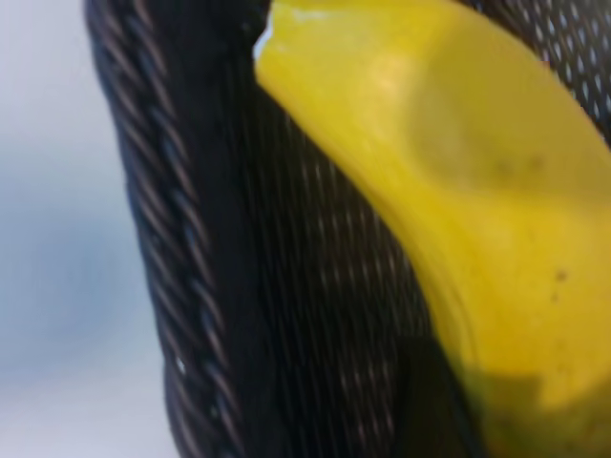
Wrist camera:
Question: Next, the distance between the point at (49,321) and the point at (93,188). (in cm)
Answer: ~6.0 cm.

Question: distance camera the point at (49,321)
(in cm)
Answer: ~21.2 cm.

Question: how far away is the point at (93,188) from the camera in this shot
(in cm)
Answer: ~22.1 cm.

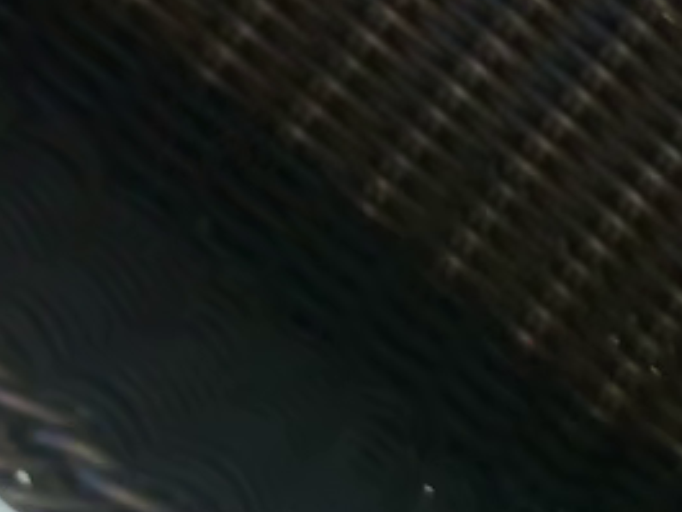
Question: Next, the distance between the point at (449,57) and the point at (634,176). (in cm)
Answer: ~4.4 cm.

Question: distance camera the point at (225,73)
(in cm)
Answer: ~26.5 cm.

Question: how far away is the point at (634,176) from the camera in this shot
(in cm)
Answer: ~25.9 cm.

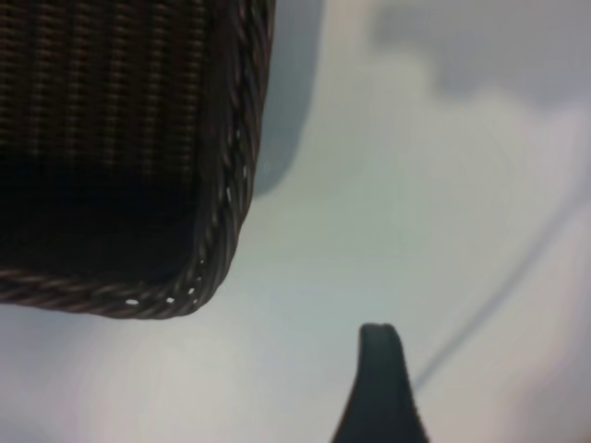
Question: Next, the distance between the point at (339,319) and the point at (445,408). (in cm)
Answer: ~8.8 cm.

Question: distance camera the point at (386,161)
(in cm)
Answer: ~30.0 cm.

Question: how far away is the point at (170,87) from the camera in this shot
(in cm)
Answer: ~27.6 cm.

